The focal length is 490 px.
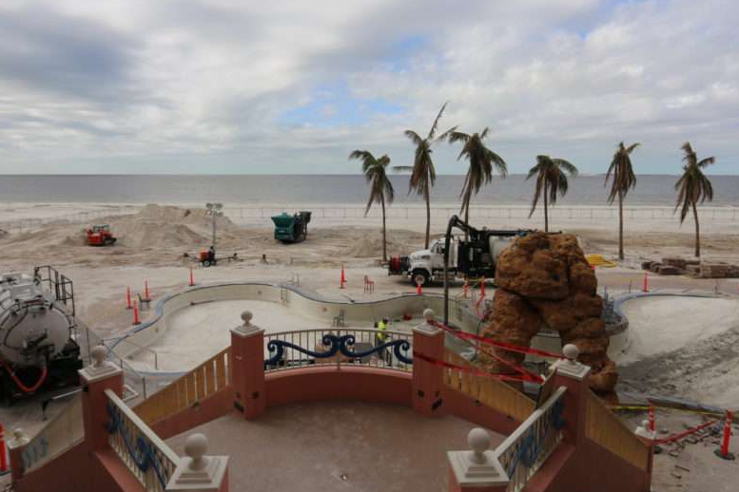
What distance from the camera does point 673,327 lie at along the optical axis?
21.3 meters

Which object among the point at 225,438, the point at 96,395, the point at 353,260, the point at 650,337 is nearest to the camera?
the point at 96,395

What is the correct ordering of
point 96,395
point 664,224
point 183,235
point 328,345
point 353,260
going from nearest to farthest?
1. point 96,395
2. point 328,345
3. point 353,260
4. point 183,235
5. point 664,224

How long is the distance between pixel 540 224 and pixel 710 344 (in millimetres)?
53762

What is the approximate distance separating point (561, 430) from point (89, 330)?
1851cm

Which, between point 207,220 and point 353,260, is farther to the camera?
point 207,220

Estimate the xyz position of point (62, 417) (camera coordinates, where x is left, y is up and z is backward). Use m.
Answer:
(4.89, -2.73, -7.50)

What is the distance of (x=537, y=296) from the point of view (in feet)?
49.6

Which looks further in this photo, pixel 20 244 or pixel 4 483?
pixel 20 244

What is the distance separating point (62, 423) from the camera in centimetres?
751

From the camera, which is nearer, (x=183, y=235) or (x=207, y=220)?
(x=183, y=235)

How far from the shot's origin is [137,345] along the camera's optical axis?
17.7m

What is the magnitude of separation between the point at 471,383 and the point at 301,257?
30.3 m

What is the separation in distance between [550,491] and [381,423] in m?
2.94

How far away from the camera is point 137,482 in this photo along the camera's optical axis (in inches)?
229

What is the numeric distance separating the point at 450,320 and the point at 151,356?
1283 cm

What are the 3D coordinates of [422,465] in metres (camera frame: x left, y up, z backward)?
(-0.77, -3.25, -7.23)

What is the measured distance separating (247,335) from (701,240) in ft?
190

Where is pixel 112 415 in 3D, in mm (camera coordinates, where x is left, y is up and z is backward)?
(3469, -2290, -6391)

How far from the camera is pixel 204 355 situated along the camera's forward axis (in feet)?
57.5

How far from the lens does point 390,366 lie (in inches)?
387

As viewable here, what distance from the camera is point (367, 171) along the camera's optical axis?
129 feet

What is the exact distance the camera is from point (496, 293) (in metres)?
16.2
